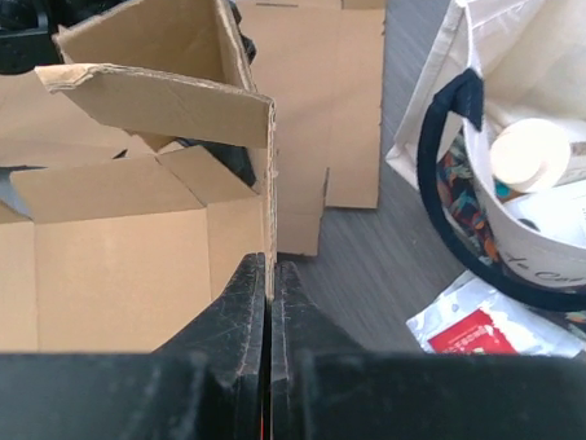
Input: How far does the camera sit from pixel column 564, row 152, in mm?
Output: 453 mm
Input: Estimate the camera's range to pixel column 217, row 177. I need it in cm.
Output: 36.2 cm
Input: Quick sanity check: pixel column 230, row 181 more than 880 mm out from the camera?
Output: nope
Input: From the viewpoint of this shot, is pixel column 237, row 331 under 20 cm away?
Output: yep
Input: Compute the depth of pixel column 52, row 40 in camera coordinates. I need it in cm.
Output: 35.9 cm
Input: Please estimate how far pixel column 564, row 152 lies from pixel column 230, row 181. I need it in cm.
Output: 30.2 cm
